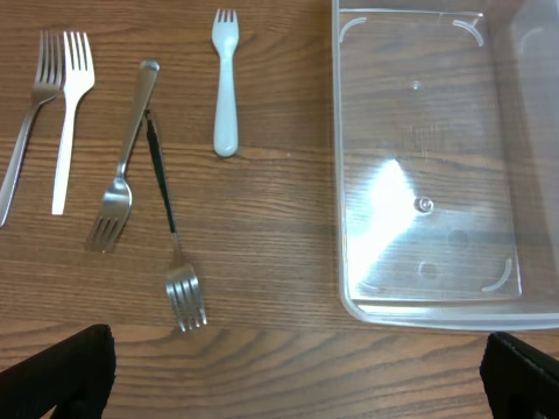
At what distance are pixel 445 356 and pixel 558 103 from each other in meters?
0.271

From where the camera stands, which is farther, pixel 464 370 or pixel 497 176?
pixel 497 176

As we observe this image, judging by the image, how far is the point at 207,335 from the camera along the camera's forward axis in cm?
30.9

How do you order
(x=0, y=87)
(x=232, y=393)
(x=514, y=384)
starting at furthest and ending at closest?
(x=0, y=87)
(x=232, y=393)
(x=514, y=384)

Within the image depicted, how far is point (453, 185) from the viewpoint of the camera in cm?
33.7

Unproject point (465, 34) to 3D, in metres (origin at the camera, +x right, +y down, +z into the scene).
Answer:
(0.190, -0.180, 0.375)

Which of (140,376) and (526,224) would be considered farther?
(526,224)

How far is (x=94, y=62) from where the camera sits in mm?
371

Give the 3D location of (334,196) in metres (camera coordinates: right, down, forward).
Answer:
(0.050, -0.012, 0.336)

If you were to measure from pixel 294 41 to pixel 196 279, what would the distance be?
247 millimetres

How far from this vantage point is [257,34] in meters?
0.377

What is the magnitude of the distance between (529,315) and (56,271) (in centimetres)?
35.5

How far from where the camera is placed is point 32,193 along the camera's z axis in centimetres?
34.0

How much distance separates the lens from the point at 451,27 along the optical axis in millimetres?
378

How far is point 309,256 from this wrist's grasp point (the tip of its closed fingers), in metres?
0.230

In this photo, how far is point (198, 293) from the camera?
0.315m

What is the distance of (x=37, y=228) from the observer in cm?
33.2

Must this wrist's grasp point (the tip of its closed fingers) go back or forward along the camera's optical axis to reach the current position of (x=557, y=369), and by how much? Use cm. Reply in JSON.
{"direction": "back", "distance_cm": 2.6}

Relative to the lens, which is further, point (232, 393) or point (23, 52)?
point (23, 52)

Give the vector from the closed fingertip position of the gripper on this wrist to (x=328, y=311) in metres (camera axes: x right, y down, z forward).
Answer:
(0.037, 0.051, 0.217)

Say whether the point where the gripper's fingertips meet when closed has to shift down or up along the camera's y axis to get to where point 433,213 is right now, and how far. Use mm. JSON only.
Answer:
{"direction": "up", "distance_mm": 30}

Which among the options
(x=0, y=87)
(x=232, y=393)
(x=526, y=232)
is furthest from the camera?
(x=0, y=87)

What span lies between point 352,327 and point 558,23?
302 mm

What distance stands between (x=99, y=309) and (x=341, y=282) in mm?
200

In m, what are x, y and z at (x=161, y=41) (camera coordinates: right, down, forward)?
(-0.115, -0.165, 0.376)

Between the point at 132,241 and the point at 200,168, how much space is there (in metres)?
0.086

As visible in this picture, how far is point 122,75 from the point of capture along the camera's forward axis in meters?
0.367
